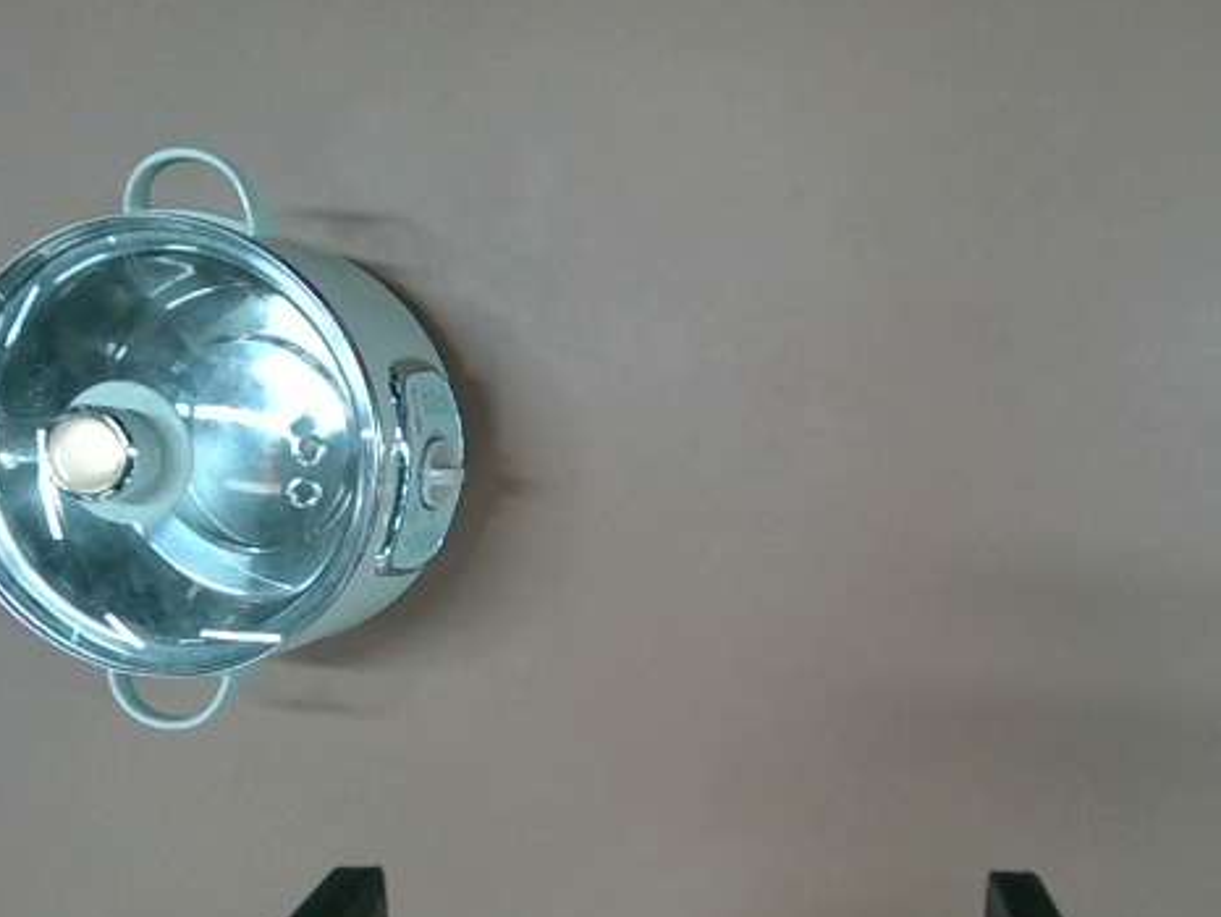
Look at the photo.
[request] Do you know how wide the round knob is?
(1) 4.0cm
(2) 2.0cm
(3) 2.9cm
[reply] (1)
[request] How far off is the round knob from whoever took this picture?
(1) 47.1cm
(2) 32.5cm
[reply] (1)
